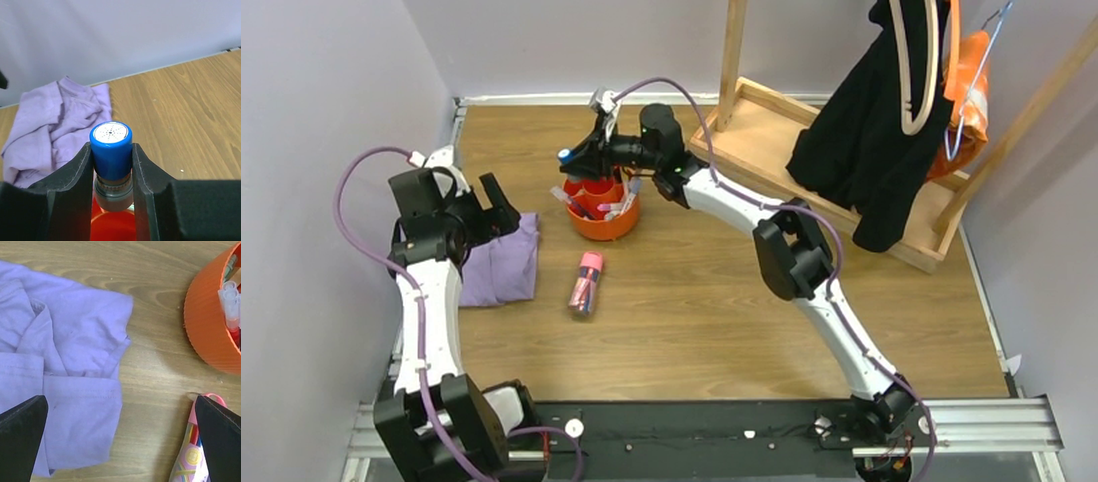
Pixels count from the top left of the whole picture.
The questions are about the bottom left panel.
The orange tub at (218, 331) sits 14.7 cm from the gripper's fingertips.
